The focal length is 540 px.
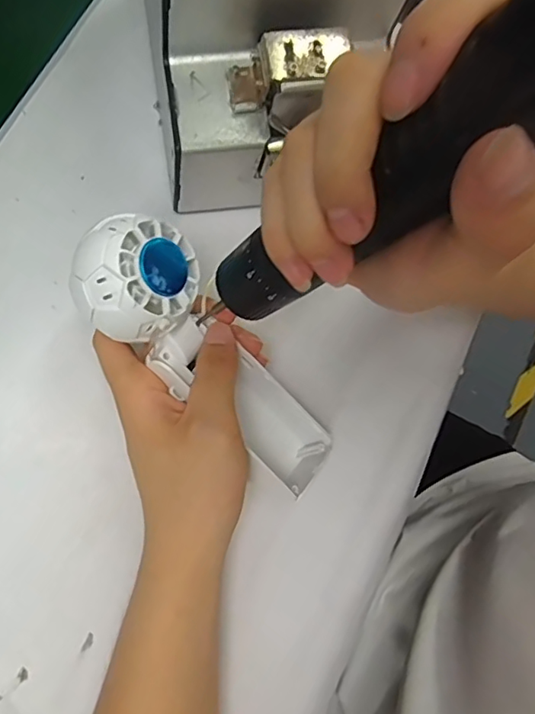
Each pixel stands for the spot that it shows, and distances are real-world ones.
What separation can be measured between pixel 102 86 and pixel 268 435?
25.3cm

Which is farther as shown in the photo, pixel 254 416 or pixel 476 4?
pixel 254 416

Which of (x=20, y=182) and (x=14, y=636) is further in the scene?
(x=20, y=182)

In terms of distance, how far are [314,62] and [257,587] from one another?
0.27m

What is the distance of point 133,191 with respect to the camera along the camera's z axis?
34.2 centimetres

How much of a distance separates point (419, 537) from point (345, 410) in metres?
0.20

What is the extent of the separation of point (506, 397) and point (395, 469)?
94.9 cm

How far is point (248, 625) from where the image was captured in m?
0.29

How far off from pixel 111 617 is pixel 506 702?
0.20 meters

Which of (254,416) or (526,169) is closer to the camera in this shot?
(526,169)

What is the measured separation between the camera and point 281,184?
7.27 inches

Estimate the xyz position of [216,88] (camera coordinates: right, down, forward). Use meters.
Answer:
(-0.029, -0.143, 0.282)

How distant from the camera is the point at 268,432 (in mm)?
317

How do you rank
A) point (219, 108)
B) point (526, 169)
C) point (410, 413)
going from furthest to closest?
point (410, 413)
point (219, 108)
point (526, 169)

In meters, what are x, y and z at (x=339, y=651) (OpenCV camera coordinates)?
(0.039, 0.172, 0.328)

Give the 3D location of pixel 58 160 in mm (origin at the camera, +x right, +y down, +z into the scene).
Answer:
(-140, -130, 338)

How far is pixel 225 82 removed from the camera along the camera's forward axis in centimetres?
28.3

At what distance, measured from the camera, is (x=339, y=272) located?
191 mm

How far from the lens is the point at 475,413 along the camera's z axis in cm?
122.0

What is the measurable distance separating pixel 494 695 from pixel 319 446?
0.15 m

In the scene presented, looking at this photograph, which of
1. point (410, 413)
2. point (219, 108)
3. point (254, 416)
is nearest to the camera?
point (219, 108)

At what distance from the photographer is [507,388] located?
120.8cm

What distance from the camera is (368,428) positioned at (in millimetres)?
350
